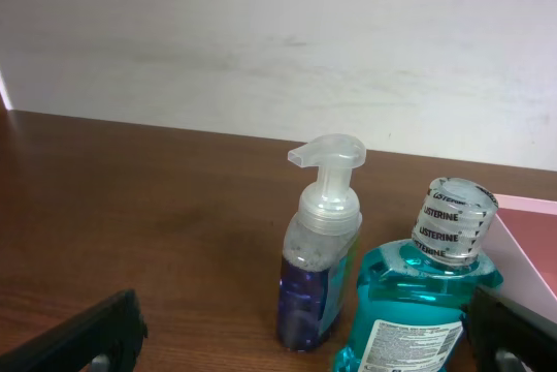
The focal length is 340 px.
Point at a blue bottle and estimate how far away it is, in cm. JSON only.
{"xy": [325, 222], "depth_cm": 21.4}
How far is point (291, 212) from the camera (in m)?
0.42
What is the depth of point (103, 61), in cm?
56.4
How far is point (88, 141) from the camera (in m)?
0.53
